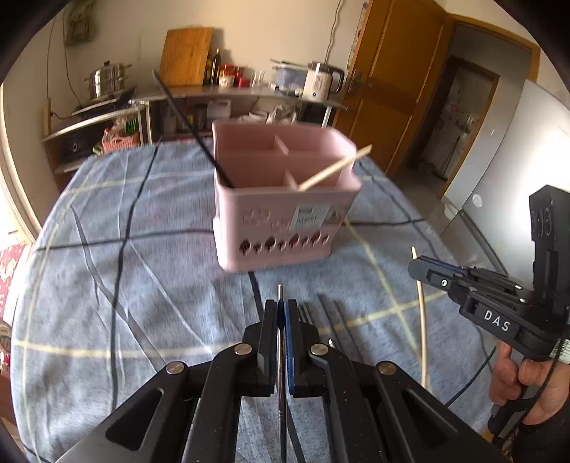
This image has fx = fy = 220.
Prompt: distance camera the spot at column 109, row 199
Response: 282 mm

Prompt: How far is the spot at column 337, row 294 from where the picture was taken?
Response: 255 mm

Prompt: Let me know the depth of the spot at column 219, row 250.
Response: 258 mm

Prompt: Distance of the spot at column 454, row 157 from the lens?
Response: 2710 mm

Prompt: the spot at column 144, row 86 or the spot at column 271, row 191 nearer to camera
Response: the spot at column 271, row 191

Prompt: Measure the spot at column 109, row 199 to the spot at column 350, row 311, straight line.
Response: 409 mm

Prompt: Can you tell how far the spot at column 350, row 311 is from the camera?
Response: 242 mm

